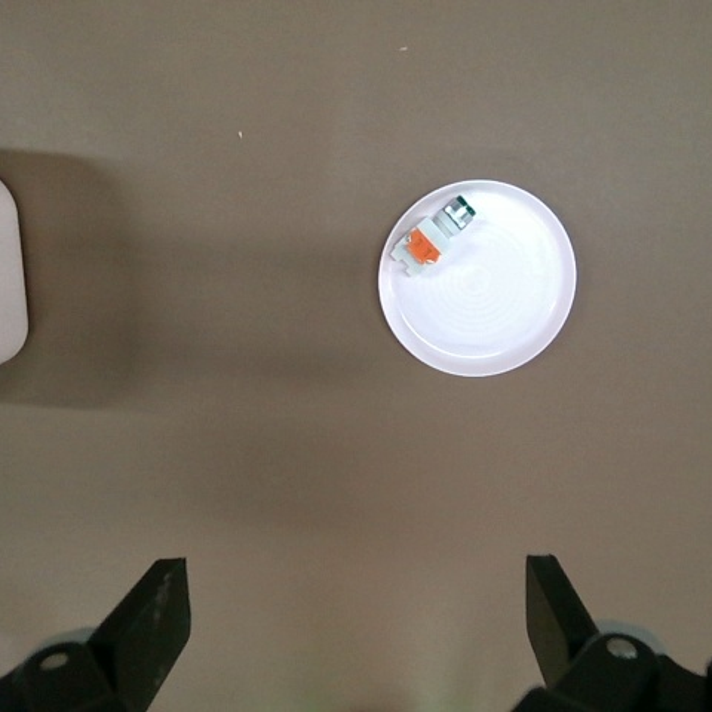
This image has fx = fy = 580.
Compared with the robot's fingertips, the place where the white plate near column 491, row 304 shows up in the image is higher.
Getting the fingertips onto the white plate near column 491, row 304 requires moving 4 inches to the right, 3 inches up and 16 inches forward.
